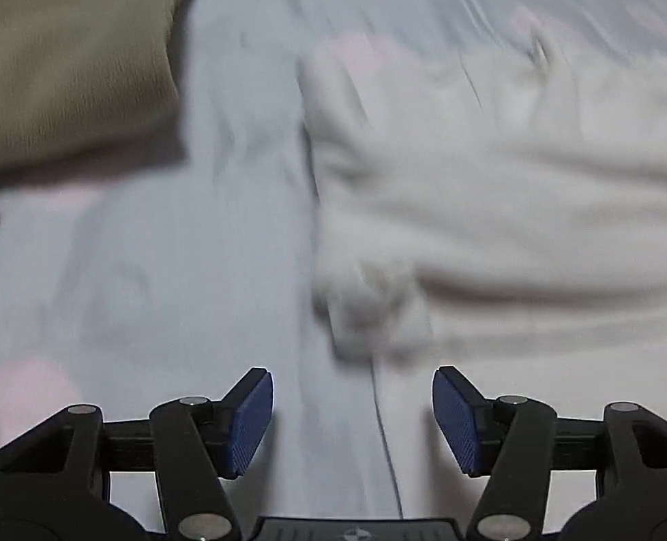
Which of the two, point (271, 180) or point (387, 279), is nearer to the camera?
point (387, 279)

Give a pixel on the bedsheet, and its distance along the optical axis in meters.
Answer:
(190, 240), 0.228 meters

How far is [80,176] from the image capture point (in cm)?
24.4

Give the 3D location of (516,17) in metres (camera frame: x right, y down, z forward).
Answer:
(0.145, -0.204, 0.354)

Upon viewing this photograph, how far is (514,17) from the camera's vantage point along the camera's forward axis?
354 mm

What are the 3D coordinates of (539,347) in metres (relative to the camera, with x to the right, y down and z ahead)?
(0.084, 0.032, 0.196)

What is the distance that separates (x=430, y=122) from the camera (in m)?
0.254

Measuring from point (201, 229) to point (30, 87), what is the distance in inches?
4.47

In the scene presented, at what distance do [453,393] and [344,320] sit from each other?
2.64 inches

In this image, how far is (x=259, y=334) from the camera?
0.206m

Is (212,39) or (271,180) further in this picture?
(212,39)

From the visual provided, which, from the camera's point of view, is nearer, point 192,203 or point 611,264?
point 611,264

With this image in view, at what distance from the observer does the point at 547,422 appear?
0.091 meters

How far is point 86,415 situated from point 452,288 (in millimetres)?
144

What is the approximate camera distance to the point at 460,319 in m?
0.195

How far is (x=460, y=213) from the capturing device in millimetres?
212

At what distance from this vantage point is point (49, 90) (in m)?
0.202

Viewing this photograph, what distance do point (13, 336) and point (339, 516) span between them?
0.160 m

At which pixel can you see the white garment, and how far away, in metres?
(572, 185), 0.232 metres
